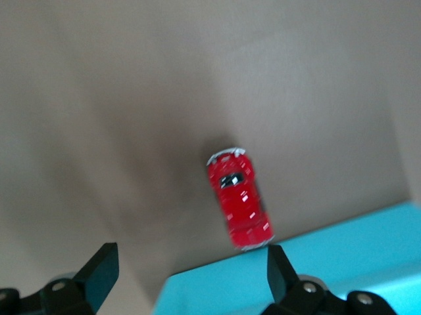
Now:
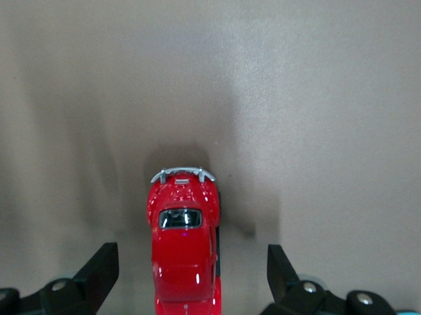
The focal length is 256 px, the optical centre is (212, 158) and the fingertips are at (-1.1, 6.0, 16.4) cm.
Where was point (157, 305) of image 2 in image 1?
[231, 236]
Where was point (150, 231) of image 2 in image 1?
[214, 195]
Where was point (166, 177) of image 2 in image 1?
[216, 159]
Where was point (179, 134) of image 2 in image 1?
[215, 131]
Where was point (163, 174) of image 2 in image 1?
[213, 158]
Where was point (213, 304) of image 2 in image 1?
[266, 224]
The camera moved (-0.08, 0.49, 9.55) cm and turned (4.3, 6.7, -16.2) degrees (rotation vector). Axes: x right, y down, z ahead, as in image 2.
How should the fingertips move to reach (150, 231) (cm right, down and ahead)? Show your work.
In image 1: (214, 195)
Lens distortion: small
Corrected for the turn = (214, 195) rotated by (-4.3, -6.7, 16.2) degrees = (171, 210)
Disparity in x = 171 − 150 = 21 px
Pixels from centre = 171 − 212 = -41 px
Depth = (focal length × move right − pixels from centre × move ahead) ÷ disparity = (256 × (-0.08) − (-41) × 9.55) ÷ 21 = (-20.48 − (-391.55)) ÷ 21 = 371.07 ÷ 21 = 17.7 cm
Right of the camera = (x − centre x) × depth ÷ focal length = (150 − 212) × 17.7 ÷ 256 = -4.3 cm
Down from the camera = (y − centre y) × depth ÷ focal length = (231 − 158) × 17.7 ÷ 256 = 5.0 cm
Offset = (right, down, depth) − fingertips = (-4.3, 5.0, 17.7) − (-1.1, 6.0, 16.4) = (-3.2, -1.0, 1.3) cm
Between the fingers? maybe
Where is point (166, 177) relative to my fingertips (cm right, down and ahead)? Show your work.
In image 1: (216, 159)
Lens distortion: small
Corrected for the turn = (216, 159) rotated by (-4.3, -6.7, 16.2) degrees = (183, 175)
Disparity in x = 183 − 166 = 17 px
Pixels from centre = 183 − 212 = -29 px
Depth = (focal length × move right − pixels from centre × move ahead) ÷ disparity = (256 × (-0.08) − (-29) × 9.55) ÷ 17 = (-20.48 − (-276.95)) ÷ 17 = 256.47 ÷ 17 = 15.1 cm
Right of the camera = (x − centre x) × depth ÷ focal length = (166 − 212) × 15.1 ÷ 256 = -2.7 cm
Down from the camera = (y − centre y) × depth ÷ focal length = (177 − 158) × 15.1 ÷ 256 = 1.1 cm
Offset = (right, down, depth) − fingertips = (-2.7, 1.1, 15.1) − (-1.1, 6.0, 16.4) = (-1.6, -4.9, -1.3) cm
Between the fingers? no
